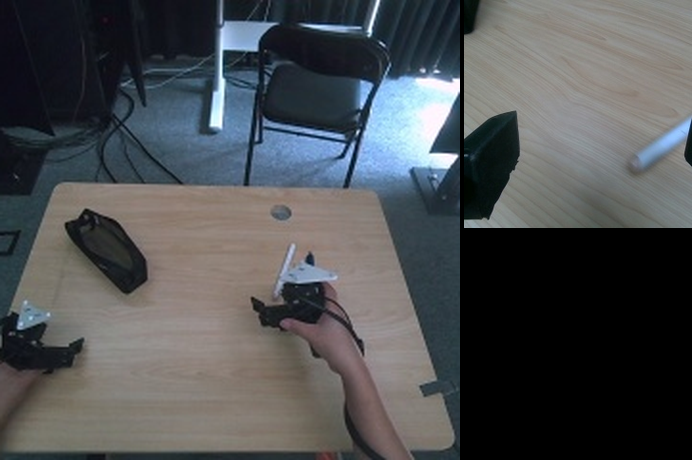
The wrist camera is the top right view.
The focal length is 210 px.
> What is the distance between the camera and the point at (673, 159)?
16.6 centimetres
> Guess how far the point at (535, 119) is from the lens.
19.2 centimetres
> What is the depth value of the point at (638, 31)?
26.8 centimetres
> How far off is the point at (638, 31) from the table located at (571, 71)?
11.4 centimetres
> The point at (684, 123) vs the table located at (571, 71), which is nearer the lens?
the point at (684, 123)
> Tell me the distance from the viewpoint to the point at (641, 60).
23.6 centimetres
